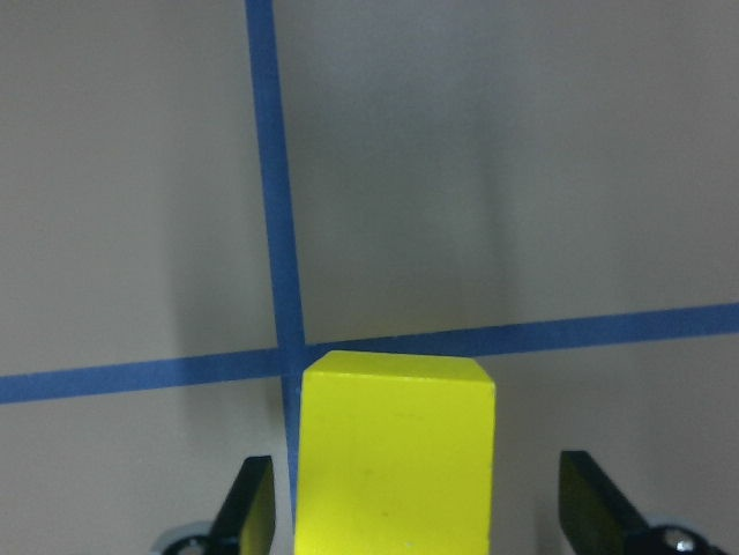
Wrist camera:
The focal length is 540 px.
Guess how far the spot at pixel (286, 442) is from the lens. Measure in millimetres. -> 188 millimetres.
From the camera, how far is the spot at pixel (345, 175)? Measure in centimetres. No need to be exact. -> 19 centimetres.
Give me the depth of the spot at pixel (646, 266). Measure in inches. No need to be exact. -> 7 inches.
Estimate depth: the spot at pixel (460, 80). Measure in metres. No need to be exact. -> 0.19 metres.
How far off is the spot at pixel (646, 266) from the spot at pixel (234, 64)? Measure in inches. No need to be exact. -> 6 inches.
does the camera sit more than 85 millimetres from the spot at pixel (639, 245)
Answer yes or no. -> Yes.
